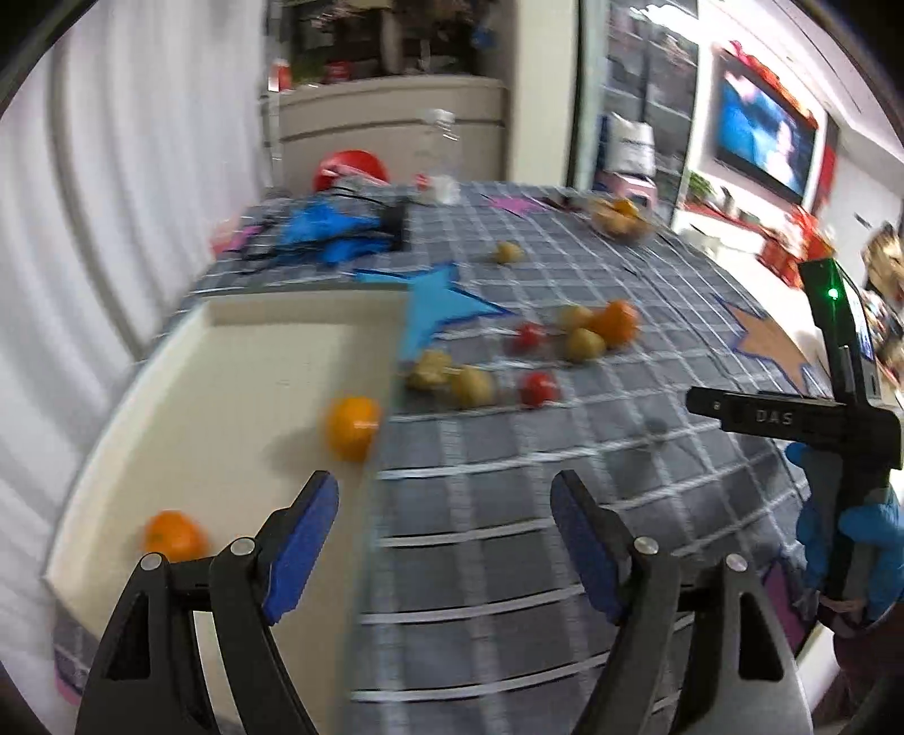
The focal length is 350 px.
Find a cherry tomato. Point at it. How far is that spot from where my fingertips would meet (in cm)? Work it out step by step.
Where the fingertips would meet: pixel (443, 476), depth ~ 13.1 cm
Cherry tomato: pixel (538, 389), depth ~ 20.9 cm
Forward = object depth - fingertip depth = 20.9 - 13.1 = 7.8 cm
Right of the fingertips ~ 5.8 cm
Down from the fingertips ~ -3.3 cm
Distance = sqrt(forward**2 + right**2 + down**2) = sqrt(7.8**2 + 5.8**2 + (-3.3)**2) = 10.3 cm
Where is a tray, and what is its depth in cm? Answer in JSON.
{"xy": [214, 435], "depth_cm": 19.2}
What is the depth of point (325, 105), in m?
1.072
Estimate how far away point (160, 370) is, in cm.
21.2
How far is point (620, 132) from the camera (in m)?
1.198
